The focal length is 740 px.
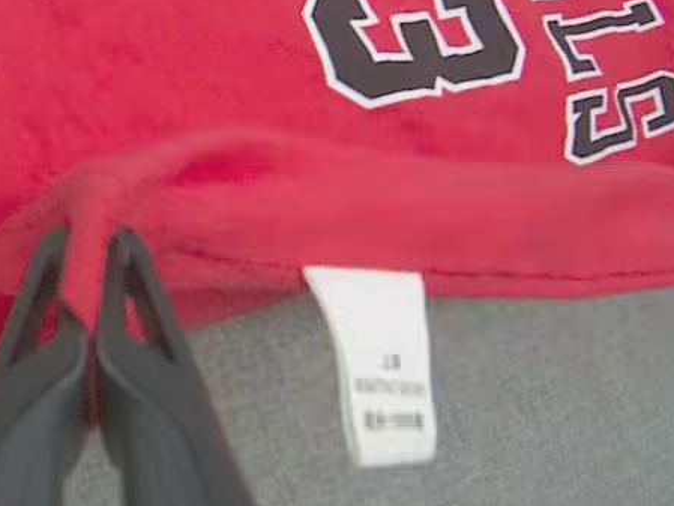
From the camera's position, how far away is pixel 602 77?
0.951ft

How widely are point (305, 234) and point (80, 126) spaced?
0.225ft

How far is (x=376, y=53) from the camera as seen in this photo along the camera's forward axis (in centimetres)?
23.5

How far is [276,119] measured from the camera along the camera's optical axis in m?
0.209

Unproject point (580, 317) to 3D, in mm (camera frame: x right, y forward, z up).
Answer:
(72, 260, -19)

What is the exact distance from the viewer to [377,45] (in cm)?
23.5

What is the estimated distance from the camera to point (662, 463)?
271mm

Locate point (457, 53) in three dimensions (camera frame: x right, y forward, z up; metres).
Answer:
(0.037, 0.253, 0.064)

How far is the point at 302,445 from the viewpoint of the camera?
19.6 cm

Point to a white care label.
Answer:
[388, 365]

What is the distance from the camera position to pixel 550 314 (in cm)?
25.3

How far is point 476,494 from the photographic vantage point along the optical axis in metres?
0.226
